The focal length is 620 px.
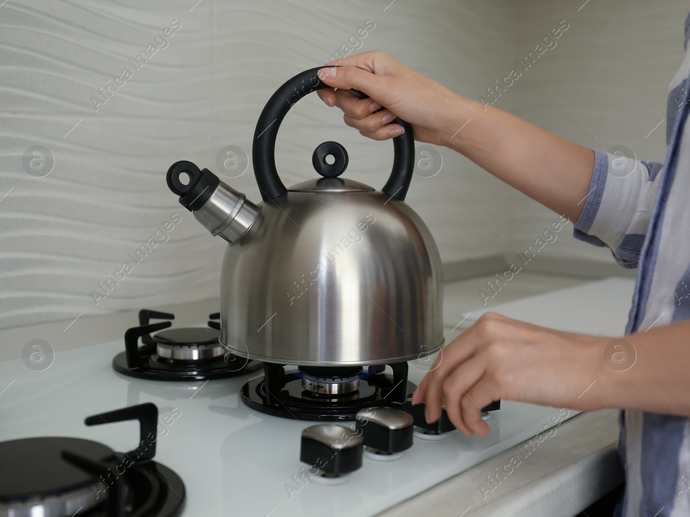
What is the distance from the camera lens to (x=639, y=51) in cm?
148

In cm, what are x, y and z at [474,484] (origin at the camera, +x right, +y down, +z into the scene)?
(10, 18, 50)

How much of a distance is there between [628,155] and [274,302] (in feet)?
3.98

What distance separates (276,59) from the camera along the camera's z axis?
1113 millimetres

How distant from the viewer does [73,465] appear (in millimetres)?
411

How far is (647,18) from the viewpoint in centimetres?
146

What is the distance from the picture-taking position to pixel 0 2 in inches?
30.5

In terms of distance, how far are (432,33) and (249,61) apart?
0.56 meters

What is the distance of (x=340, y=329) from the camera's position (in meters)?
0.58

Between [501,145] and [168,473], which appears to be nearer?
[168,473]

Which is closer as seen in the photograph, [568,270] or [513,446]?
[513,446]

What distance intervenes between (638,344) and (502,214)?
1336mm

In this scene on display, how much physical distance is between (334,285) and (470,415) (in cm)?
17

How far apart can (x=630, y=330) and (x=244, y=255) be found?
14.6 inches

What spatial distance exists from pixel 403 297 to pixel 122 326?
20.9 inches

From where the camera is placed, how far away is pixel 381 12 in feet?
4.30

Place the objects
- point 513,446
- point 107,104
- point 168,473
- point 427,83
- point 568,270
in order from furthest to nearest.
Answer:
point 568,270, point 107,104, point 427,83, point 513,446, point 168,473

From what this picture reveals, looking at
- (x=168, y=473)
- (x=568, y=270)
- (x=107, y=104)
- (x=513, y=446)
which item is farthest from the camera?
(x=568, y=270)

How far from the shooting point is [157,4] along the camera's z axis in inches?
37.0

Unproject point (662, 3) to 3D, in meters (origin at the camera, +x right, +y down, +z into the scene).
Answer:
(0.73, -0.58, 1.44)

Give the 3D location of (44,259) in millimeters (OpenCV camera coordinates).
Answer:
(-422, 1, 861)

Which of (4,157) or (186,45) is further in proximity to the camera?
(186,45)

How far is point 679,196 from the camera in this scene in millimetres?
525
